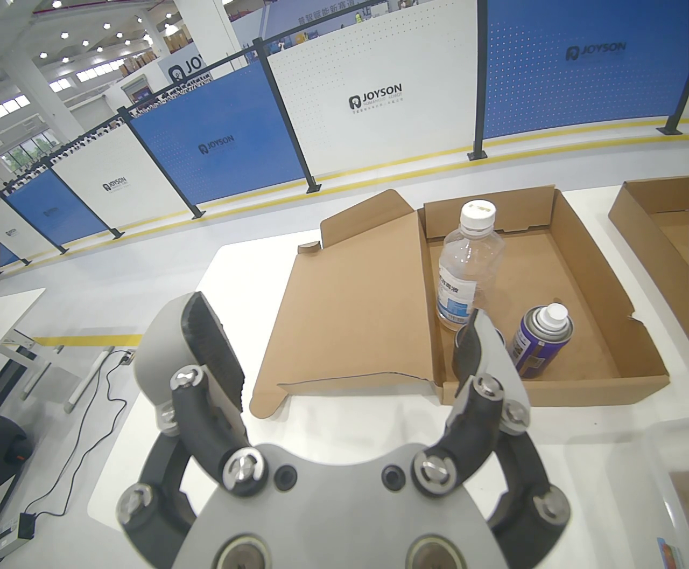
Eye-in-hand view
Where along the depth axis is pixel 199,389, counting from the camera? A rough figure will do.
8 centimetres

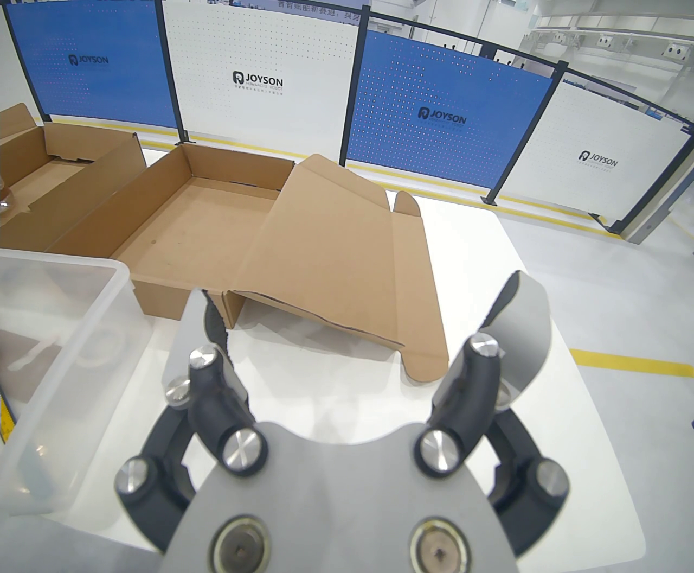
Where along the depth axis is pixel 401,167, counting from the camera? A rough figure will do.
239 centimetres

